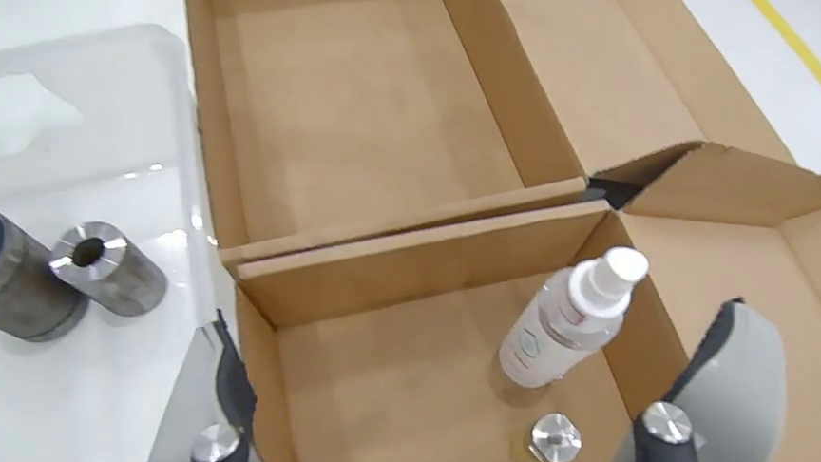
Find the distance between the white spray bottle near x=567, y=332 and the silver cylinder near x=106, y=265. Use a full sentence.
Taking depth into account, the white spray bottle near x=567, y=332 and the silver cylinder near x=106, y=265 are 24.2 cm apart.

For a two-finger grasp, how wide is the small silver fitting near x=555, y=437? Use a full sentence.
The small silver fitting near x=555, y=437 is approximately 2.7 cm in width.

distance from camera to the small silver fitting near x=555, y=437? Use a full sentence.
The distance from the camera to the small silver fitting near x=555, y=437 is 23.2 cm.

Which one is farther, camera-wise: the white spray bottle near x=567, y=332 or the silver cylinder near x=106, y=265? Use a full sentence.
Between the white spray bottle near x=567, y=332 and the silver cylinder near x=106, y=265, the one lying at greater depth is the silver cylinder.

